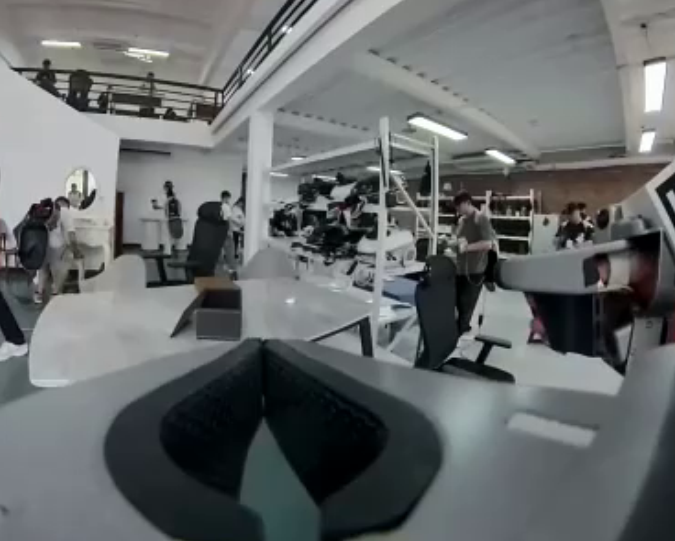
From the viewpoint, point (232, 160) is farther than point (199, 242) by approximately 12.8ft.
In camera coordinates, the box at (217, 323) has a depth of 2.4ft.
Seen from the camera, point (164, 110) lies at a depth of 14.5ft.
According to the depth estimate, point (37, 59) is 10.2ft from the camera.
